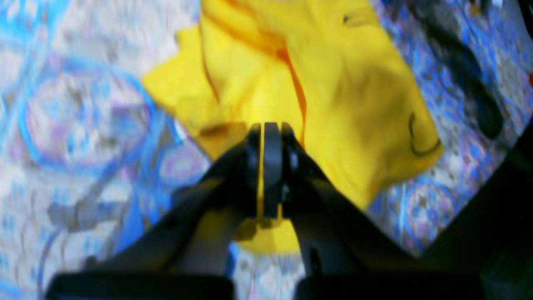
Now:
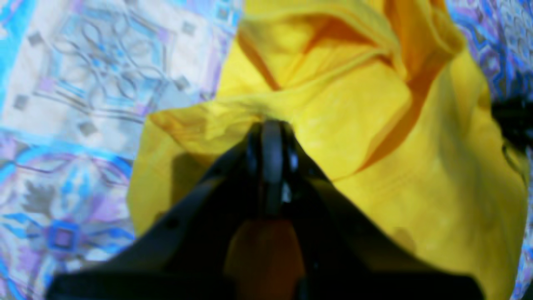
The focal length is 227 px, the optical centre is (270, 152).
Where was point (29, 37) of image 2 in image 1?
out of view
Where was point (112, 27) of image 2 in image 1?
out of view
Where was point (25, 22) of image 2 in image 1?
out of view
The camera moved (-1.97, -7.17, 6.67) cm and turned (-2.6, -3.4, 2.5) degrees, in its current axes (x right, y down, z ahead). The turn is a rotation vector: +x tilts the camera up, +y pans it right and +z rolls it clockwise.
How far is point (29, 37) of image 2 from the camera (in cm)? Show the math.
Same point in image 1: out of view, so can't triangulate
Estimated depth ≈ 11.7 cm
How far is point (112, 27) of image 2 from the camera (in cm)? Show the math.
Same point in image 1: out of view, so can't triangulate
Estimated depth ≈ 12.8 cm
